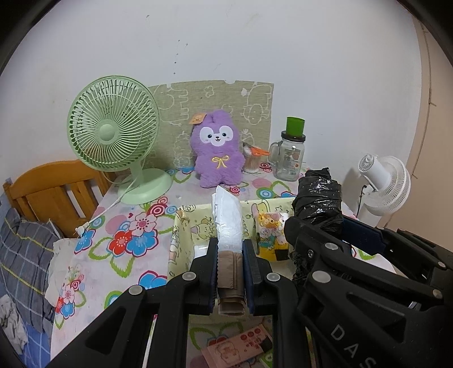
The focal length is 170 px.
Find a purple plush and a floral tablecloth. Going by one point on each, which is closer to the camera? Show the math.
Purple plush: at (217, 153), depth ≈ 44.5 cm
Floral tablecloth: at (127, 238), depth ≈ 32.5 cm
Comparison: 32.5 < 44.5
Closer to the camera: floral tablecloth
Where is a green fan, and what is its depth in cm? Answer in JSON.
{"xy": [113, 136], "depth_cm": 26.9}
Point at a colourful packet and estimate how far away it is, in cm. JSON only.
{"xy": [272, 232], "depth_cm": 24.9}
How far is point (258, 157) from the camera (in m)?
0.516
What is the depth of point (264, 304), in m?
0.062
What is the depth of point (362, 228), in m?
0.098
